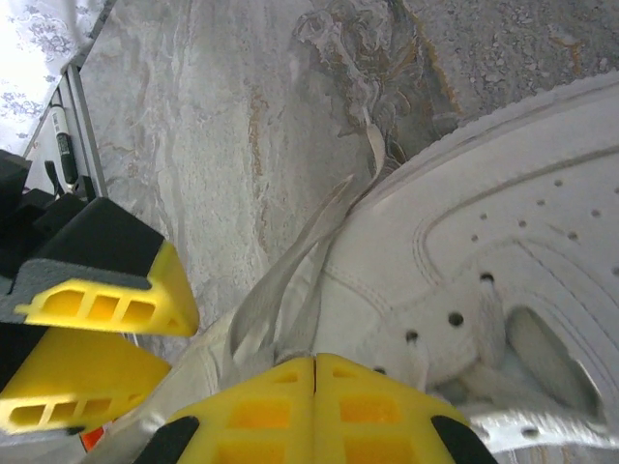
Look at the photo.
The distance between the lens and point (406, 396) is 7.0 cm.
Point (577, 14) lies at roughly 15.8 cm from the camera.
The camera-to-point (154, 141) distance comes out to 36.5 cm.
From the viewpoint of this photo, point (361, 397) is 7.2 cm away.
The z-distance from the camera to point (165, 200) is 33.9 cm.
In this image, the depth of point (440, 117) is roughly 19.0 cm.
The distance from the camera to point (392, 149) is 20.5 cm.
